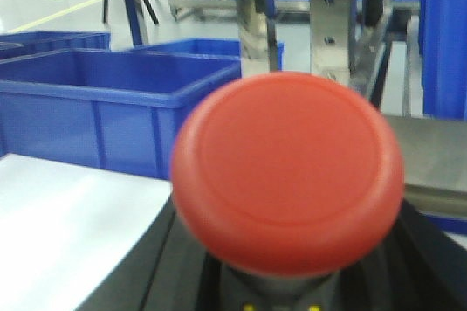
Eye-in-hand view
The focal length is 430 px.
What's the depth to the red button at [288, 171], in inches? The red button at [288, 171] sits about 2.9 in away.
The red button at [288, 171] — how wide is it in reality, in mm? My estimate is 40 mm.
